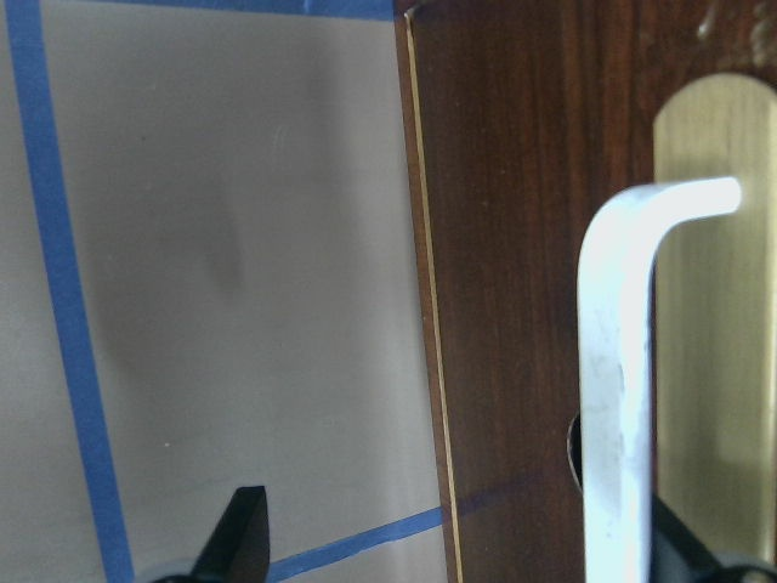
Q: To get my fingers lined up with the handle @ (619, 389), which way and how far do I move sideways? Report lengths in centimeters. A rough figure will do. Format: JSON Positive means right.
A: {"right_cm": 3}
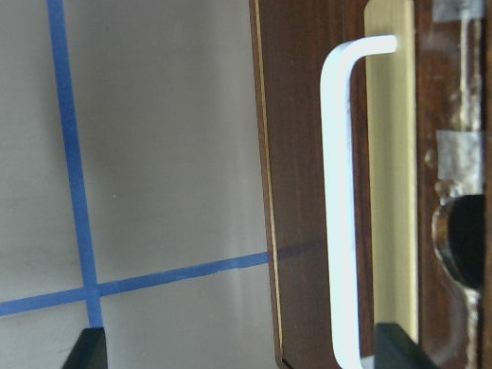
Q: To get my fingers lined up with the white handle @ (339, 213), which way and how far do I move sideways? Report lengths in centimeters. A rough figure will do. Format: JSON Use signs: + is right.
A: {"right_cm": 5}
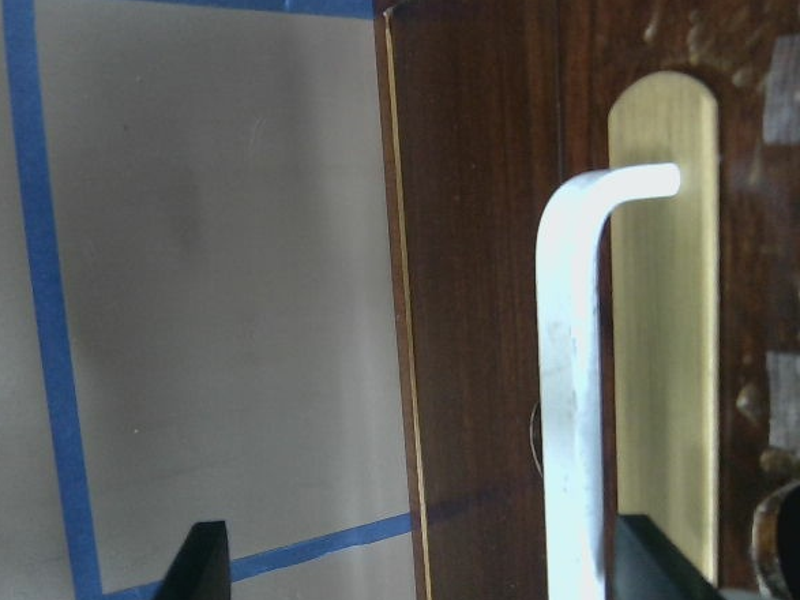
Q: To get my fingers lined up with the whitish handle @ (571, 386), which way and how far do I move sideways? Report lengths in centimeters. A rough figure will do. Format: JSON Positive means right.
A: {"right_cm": 3}
